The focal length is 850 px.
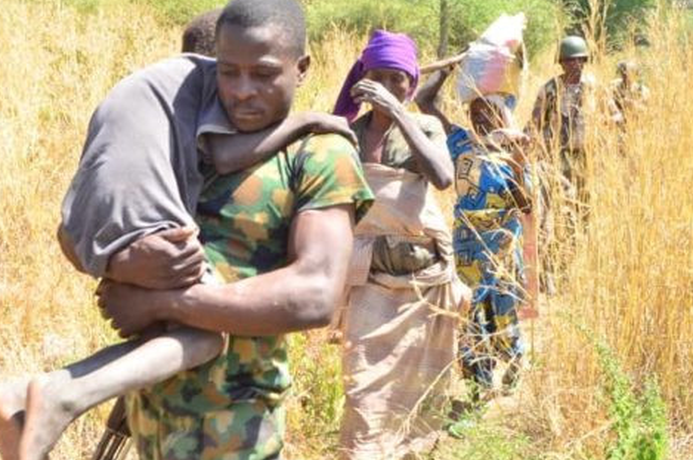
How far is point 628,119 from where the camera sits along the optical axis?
3298 mm

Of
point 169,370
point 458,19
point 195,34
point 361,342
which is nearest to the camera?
point 169,370

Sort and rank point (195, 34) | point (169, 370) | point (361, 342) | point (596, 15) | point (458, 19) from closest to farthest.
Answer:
1. point (169, 370)
2. point (195, 34)
3. point (361, 342)
4. point (596, 15)
5. point (458, 19)

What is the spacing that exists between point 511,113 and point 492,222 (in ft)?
1.52

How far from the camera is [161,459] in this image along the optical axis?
1.50 m

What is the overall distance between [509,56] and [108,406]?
2.02 m

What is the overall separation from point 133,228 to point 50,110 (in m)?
3.72

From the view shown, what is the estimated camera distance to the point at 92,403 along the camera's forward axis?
47.9 inches

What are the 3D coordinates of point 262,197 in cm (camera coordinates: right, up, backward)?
(-14, 6, -145)

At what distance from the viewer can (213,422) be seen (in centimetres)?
146

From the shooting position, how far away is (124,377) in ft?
4.11

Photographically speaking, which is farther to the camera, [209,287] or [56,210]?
[56,210]

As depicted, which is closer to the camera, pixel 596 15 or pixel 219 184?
pixel 219 184

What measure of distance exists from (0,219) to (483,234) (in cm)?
215

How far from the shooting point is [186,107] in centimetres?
147

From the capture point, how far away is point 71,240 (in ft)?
4.63

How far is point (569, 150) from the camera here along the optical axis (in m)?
4.55

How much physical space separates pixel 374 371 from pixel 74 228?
1.62 meters

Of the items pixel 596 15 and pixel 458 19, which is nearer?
pixel 596 15

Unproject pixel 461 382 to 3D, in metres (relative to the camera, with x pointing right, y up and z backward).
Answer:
(0.51, -0.68, -3.85)

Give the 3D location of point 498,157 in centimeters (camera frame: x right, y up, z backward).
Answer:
(58, 28, -331)

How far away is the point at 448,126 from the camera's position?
146 inches

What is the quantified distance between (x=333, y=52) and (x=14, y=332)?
5.14 m
